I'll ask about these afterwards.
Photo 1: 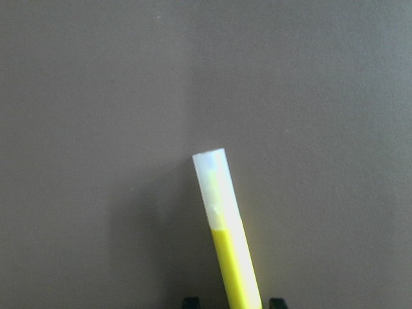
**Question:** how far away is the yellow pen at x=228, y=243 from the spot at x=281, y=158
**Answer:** 4.9 cm

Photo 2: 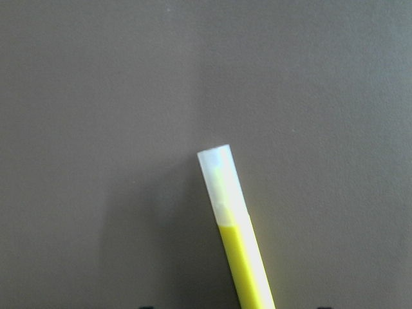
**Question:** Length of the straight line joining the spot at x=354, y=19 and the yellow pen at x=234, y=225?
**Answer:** 11.3 cm

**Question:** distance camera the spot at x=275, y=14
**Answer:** 14.2 cm

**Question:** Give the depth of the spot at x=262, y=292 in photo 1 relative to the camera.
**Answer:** 15.0 cm

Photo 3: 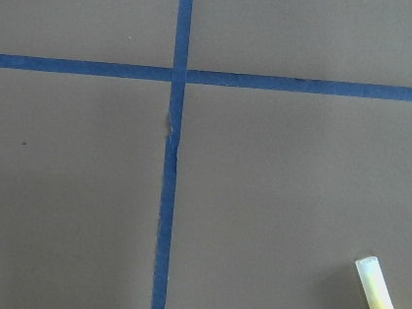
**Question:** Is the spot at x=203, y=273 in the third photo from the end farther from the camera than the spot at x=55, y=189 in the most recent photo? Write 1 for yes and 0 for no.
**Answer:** 0

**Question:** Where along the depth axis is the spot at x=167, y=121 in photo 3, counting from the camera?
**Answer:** 33.5 cm

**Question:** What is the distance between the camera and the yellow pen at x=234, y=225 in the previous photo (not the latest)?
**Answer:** 13.3 cm

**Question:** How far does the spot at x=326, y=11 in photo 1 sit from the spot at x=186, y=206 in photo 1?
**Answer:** 11.7 cm

